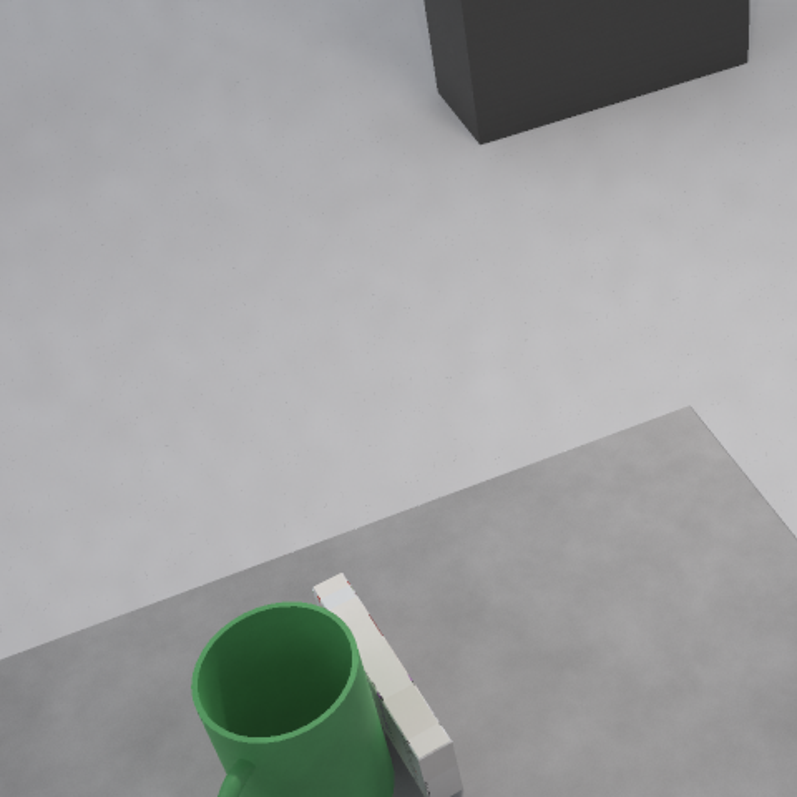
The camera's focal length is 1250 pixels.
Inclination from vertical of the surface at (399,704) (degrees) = 89
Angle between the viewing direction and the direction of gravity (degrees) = 48
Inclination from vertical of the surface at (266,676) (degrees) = 0
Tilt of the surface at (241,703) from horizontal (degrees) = 90
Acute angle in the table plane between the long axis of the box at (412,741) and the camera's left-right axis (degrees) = 63
